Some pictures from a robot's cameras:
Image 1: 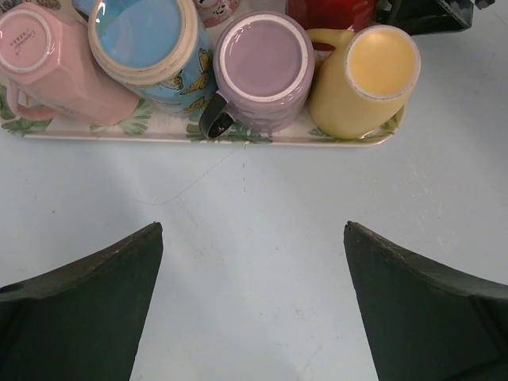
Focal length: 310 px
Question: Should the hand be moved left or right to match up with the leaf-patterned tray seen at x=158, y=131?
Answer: Left.

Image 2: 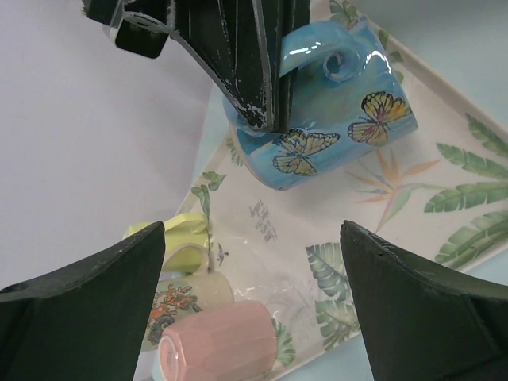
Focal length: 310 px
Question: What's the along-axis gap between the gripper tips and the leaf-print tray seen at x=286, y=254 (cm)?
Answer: Around 8.7 cm.

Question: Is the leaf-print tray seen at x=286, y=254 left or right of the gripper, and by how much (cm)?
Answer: Right 3.5 cm.

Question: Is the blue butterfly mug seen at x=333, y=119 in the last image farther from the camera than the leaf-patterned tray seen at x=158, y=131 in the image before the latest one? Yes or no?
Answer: No.

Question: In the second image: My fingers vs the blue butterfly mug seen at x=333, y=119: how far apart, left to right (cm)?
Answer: Right 5.2 cm.

